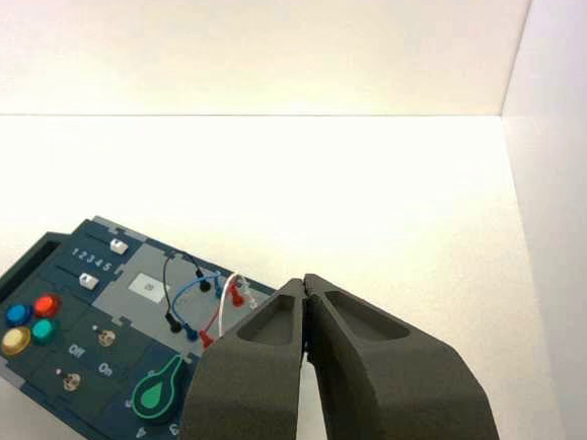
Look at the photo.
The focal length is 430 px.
1. Given the spot at pixel 354,55 and the spot at pixel 65,96, return the one closer to the camera.
spot at pixel 354,55
2. Which is more close to camera, the spot at pixel 284,298 or the spot at pixel 46,125?
spot at pixel 284,298
3. Along the viewing direction, how far away is the spot at pixel 560,202? (Unit: centimeters) Leave out the unit.
50.8
4. Depth estimate for the spot at pixel 317,172, please. (Unit: centimeters) Leave out the unit.
73.9
5. Now find how far the spot at pixel 3,179 is from the spot at pixel 46,125. (Unit: centimeters) Leave out the unit.
16.9
6. Distance of the spot at pixel 65,96 relative to the spot at pixel 284,298? (Unit: centimeters) Leave out the unit.
94.1
